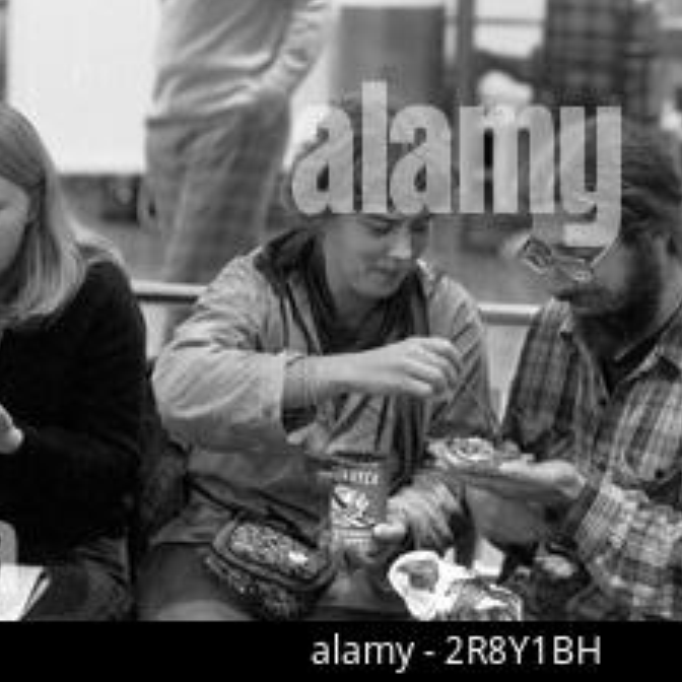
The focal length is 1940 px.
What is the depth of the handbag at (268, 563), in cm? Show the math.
Opposite edges: (208, 543), (321, 598)
True size: about 16.5 cm
Apparent size = sqrt((321 - 208)^2 + (598 - 543)^2) = 126 px
Distance from the camera = focal length * true size / apparent size = 1940 * 16.5 / 126 = 254.0 cm
